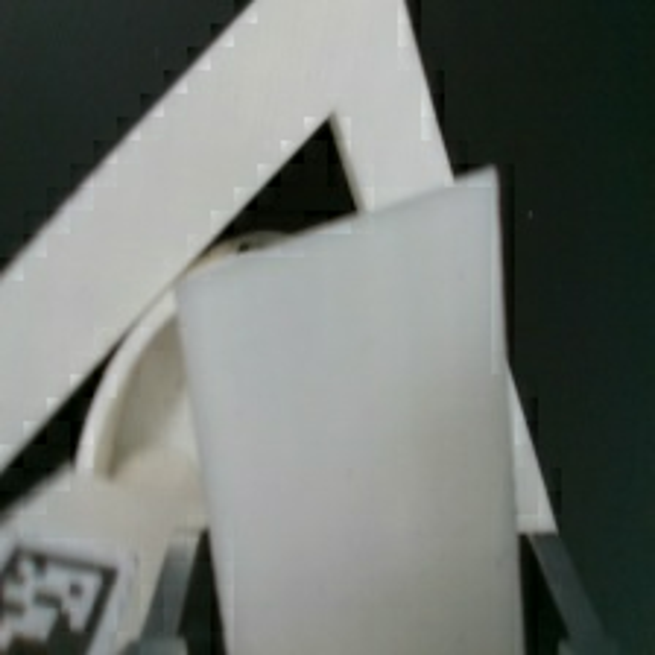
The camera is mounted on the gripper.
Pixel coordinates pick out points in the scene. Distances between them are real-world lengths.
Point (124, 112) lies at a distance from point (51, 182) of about 1.0 inches.
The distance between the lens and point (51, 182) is 5.3 inches.
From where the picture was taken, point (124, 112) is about 5.3 inches away.
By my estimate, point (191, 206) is 4.3 inches from the camera.
